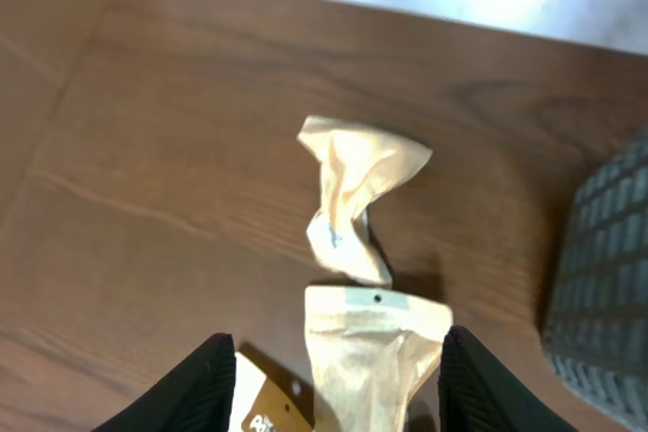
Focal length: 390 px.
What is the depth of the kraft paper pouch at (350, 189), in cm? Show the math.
Actual size ≈ 16.2 cm
Edge pixels: (326, 266), (370, 126)
Size in the image = sqrt((370 - 326)^2 + (266 - 126)^2) = 147 px
Depth = focal length * actual size / size in the image = 390 * 16.2 / 147 = 43.0 cm
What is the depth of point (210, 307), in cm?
44.3
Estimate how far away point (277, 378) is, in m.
0.416
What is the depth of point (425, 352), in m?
0.360
